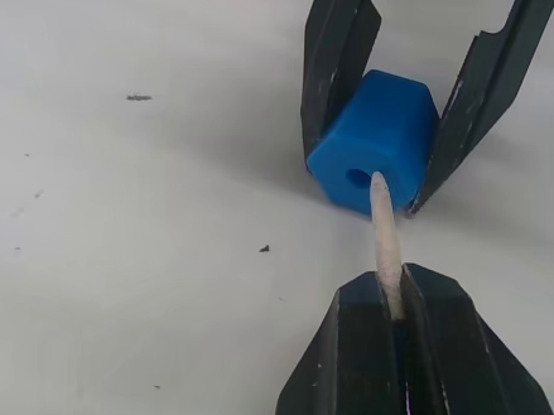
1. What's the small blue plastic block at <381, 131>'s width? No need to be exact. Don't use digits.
three centimetres
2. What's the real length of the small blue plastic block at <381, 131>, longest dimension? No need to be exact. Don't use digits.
four centimetres
